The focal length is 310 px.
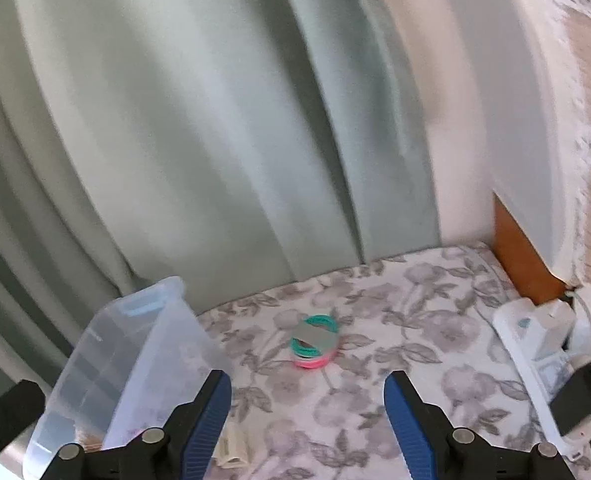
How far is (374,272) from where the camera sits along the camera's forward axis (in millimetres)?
460

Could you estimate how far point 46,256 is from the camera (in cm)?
40.7

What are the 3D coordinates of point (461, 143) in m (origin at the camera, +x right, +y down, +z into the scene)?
(0.221, -0.140, 0.363)

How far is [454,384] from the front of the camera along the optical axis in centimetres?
26.3

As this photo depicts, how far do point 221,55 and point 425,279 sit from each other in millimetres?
389

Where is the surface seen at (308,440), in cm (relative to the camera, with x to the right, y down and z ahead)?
(1.3, 21.2, 27.8)

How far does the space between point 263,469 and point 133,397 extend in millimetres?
163

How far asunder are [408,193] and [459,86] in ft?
0.554

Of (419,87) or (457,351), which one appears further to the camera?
(419,87)

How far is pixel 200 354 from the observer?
35.8 centimetres

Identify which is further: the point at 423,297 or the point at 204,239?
the point at 204,239

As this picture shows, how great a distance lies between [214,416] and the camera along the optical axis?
8.6 centimetres

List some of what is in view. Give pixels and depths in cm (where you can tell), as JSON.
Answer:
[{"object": "small beige clip", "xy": [233, 447], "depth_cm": 27.8}, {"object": "white power strip", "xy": [543, 342], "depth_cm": 20.0}, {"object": "clear plastic bin", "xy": [134, 342]}]

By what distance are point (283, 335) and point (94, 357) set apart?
0.973 feet

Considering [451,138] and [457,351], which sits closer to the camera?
[457,351]

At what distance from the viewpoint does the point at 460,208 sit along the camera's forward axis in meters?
0.417

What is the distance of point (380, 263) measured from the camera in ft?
1.523

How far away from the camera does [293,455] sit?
0.268m
